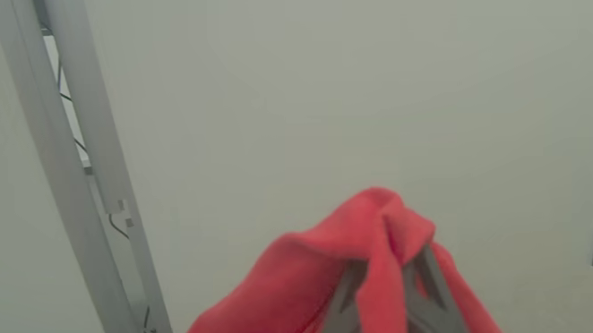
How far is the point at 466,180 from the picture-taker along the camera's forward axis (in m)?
0.731

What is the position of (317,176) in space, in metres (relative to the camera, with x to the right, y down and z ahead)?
(0.030, 0.014, 0.625)

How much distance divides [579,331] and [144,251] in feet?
1.620

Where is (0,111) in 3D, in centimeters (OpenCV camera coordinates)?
(-26.8, -4.9, 47.5)

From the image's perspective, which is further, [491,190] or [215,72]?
[491,190]

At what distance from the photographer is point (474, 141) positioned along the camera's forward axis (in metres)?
0.718

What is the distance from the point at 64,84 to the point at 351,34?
32.5 centimetres

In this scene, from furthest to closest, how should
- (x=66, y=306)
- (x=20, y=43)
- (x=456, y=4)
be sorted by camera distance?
(x=456, y=4) → (x=66, y=306) → (x=20, y=43)

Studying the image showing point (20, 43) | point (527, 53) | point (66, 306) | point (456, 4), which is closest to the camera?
point (20, 43)

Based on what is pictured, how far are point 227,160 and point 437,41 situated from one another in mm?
349

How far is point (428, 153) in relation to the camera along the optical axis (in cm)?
68.8

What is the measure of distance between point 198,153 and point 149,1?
165mm

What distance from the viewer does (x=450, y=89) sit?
676 millimetres

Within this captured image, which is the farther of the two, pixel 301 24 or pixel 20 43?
pixel 301 24

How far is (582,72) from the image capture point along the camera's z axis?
782 millimetres

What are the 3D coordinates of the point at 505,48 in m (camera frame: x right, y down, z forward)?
(0.343, -0.199, 0.697)

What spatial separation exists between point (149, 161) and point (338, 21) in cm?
28.4

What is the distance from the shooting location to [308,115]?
601mm

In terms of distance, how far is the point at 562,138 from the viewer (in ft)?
2.636

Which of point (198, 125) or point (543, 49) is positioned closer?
point (198, 125)

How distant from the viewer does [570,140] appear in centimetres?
81.4

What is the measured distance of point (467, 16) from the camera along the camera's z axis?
0.656 meters
